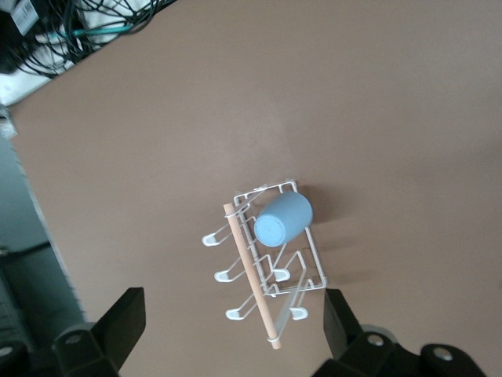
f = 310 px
Quick check: fingertips to the cup at (x=282, y=221), along the approach axis, how far?
29.0 centimeters
Sideways, where's the cup at (x=282, y=221) compared to the fingertips?
5.3 centimeters to the right
